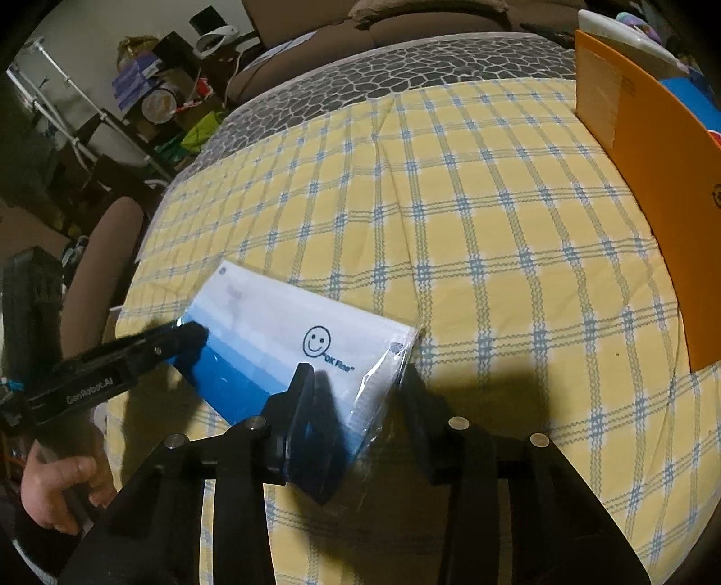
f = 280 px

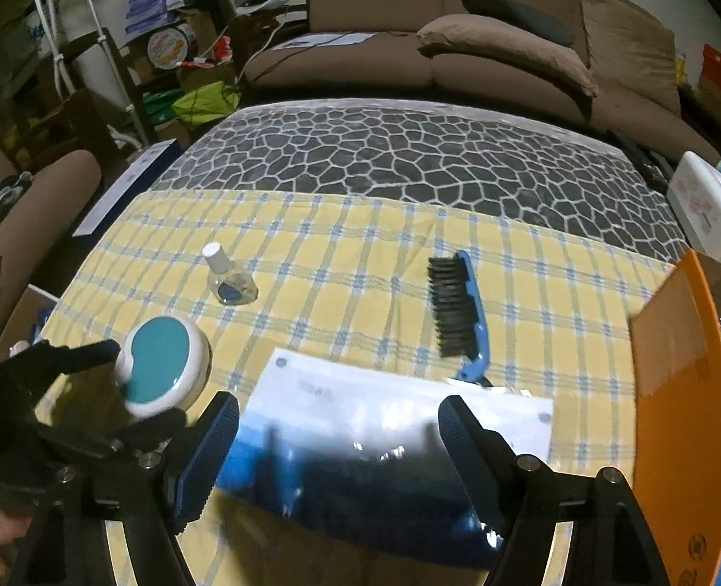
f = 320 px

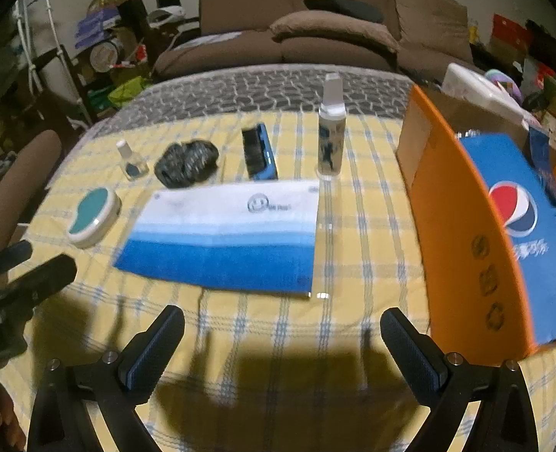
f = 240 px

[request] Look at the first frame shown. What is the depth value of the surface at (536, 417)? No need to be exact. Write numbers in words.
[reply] ten centimetres
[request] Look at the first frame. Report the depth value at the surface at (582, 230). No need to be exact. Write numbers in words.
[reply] twelve centimetres
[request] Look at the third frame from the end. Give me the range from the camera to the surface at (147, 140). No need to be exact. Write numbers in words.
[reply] one hundred seventeen centimetres
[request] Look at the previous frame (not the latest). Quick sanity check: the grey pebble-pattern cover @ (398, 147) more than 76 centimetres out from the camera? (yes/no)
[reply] no
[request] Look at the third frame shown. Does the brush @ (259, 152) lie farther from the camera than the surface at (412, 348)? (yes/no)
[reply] yes
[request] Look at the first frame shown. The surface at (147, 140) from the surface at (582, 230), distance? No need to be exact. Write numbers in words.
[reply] two hundred two centimetres
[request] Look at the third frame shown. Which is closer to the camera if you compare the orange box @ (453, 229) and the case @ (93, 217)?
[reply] the orange box
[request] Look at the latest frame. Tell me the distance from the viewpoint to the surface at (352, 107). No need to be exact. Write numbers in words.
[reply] thirty-two centimetres
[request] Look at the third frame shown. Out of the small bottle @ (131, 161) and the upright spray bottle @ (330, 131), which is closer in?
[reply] the upright spray bottle
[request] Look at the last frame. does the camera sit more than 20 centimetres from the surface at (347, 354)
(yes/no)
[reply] no
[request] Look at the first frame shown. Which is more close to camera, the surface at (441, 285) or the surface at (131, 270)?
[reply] the surface at (441, 285)
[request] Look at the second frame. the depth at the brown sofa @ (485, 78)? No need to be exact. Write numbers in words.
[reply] sixty-nine centimetres
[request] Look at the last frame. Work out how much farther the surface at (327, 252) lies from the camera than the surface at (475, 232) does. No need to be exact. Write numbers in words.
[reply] eight centimetres
